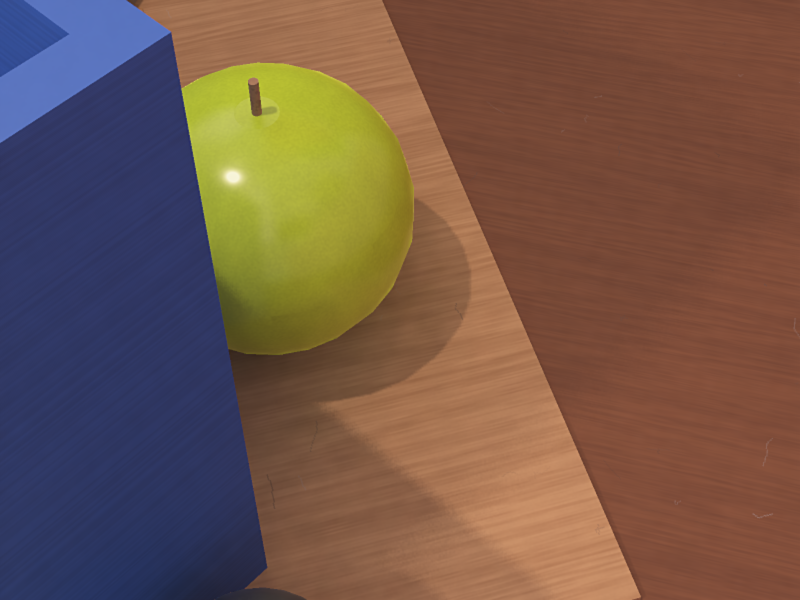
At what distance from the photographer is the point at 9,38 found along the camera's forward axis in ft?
0.656

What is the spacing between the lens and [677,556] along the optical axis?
323 millimetres

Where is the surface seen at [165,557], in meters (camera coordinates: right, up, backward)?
(-0.049, -0.054, -0.274)

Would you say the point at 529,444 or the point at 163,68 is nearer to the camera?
the point at 163,68

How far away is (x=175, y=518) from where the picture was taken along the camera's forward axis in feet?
0.878

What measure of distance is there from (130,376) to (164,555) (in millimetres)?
63

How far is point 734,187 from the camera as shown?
39.6 cm

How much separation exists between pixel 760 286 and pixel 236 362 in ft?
0.489

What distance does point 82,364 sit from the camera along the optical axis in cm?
21.2

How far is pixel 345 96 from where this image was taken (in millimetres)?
326

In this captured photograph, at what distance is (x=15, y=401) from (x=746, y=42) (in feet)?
1.003

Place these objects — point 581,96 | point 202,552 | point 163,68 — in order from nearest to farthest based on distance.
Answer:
point 163,68, point 202,552, point 581,96

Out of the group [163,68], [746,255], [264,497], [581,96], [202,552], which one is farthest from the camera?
[581,96]

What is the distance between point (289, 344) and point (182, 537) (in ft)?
0.225

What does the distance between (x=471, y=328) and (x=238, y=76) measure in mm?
94

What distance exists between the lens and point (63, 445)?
221 mm

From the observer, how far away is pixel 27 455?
0.705 ft

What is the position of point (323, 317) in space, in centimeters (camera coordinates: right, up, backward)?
(-1.9, -0.4, -32.2)

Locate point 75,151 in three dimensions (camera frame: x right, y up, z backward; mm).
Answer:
(-45, 21, -182)

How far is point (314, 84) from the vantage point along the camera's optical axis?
1.065ft

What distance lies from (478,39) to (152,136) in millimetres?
258

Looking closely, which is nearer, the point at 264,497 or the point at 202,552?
the point at 202,552

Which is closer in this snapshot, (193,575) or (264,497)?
(193,575)
